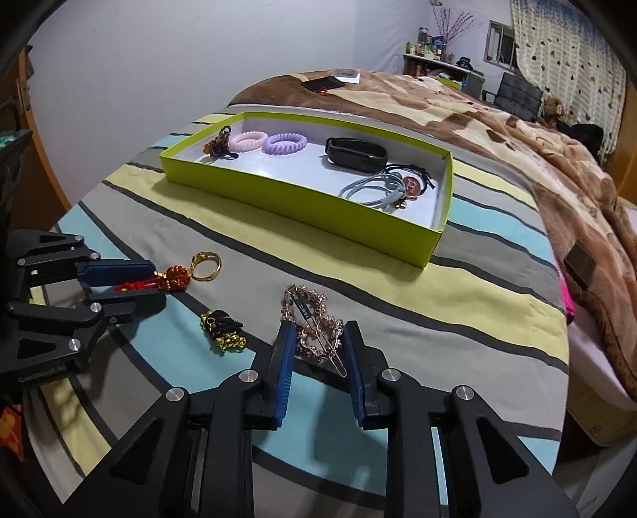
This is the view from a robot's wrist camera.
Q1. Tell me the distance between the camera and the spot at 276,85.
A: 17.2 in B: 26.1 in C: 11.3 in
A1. B: 26.1 in

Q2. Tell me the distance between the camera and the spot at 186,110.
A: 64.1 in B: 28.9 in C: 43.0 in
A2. C: 43.0 in

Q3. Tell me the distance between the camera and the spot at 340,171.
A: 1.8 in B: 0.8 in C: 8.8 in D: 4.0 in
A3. C: 8.8 in

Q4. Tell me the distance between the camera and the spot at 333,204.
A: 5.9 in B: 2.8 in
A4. A: 5.9 in

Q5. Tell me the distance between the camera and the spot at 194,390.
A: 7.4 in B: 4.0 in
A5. B: 4.0 in

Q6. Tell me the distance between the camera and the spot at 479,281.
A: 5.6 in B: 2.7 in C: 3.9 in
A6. A: 5.6 in

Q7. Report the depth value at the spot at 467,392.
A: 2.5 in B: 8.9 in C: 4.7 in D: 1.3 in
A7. A: 2.5 in

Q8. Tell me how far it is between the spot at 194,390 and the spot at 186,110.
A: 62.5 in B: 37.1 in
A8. A: 62.5 in

